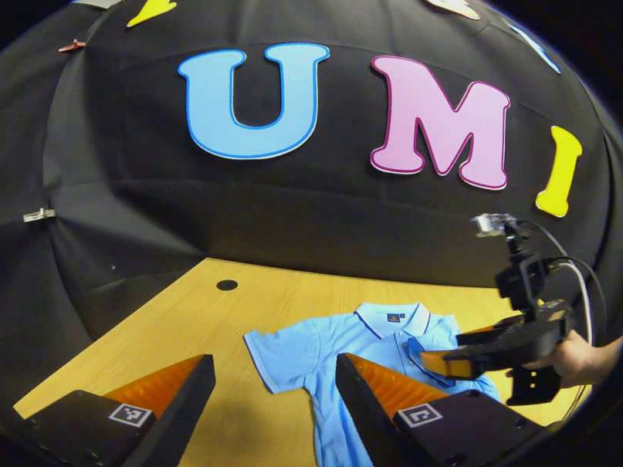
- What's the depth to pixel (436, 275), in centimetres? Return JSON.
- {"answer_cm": 57.7}
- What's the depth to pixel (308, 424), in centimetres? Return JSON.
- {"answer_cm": 22.0}
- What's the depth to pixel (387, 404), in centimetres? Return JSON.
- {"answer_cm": 8.1}
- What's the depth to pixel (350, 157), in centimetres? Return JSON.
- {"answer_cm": 46.9}
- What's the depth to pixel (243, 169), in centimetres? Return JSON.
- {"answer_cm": 49.7}
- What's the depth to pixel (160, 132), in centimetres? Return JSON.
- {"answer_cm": 45.9}
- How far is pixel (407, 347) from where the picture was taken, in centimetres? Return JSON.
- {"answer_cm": 38.3}
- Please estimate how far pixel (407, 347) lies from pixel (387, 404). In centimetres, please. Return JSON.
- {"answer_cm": 36.6}
